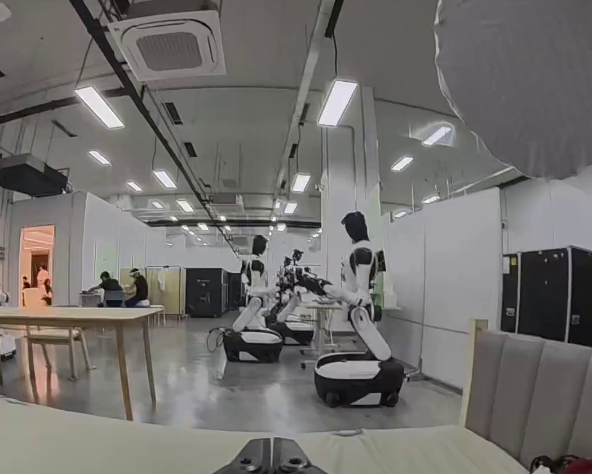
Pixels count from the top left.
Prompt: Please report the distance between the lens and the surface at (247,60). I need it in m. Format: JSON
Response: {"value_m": 5.536}

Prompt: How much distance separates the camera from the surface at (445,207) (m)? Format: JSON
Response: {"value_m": 2.931}

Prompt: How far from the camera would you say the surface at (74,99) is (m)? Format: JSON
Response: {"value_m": 3.869}

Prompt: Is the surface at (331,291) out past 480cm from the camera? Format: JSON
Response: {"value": false}

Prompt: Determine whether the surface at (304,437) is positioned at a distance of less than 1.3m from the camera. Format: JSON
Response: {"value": true}

